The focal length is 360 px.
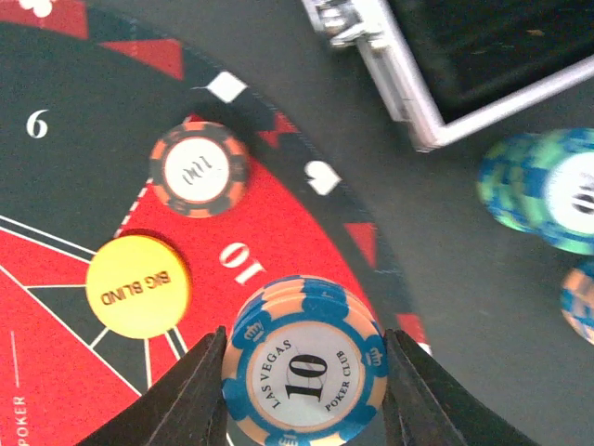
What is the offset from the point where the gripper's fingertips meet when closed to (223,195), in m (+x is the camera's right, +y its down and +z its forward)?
(-0.032, -0.045, 0.057)

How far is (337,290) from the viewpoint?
87 mm

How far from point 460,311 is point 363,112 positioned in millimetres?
101

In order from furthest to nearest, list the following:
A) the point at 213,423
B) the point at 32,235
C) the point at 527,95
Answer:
the point at 32,235 > the point at 527,95 > the point at 213,423

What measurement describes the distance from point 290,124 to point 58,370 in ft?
0.539

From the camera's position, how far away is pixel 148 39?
6.38 inches

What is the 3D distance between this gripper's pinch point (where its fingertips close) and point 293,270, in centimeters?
7.3

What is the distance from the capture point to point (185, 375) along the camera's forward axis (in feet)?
0.221

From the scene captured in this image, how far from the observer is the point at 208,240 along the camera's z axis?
168 mm

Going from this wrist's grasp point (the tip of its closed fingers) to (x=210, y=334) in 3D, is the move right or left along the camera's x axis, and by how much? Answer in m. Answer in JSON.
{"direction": "left", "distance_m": 0.023}

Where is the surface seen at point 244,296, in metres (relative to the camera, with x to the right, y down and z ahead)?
(-0.023, 0.034, 0.169)

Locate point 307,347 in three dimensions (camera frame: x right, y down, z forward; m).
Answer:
(0.003, 0.028, 0.083)

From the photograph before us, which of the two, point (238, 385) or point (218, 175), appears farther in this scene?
point (218, 175)

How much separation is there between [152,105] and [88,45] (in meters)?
0.040

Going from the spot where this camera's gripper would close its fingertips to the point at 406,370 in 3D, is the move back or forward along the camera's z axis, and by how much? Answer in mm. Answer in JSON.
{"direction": "back", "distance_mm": 25}

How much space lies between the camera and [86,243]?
6.74 inches

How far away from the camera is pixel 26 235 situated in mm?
172

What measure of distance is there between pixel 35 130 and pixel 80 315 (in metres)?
0.090

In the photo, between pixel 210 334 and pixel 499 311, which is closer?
pixel 210 334

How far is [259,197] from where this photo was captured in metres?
0.165

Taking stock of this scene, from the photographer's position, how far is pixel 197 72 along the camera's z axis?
0.162 meters

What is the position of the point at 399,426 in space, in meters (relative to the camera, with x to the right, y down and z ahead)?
(0.023, 0.045, 0.079)

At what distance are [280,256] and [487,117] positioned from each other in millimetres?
99

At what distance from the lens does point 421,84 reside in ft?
0.400

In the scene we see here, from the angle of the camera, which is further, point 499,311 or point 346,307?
point 499,311

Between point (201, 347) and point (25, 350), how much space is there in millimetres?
152

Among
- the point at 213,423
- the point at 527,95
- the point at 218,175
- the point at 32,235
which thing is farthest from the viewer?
the point at 32,235
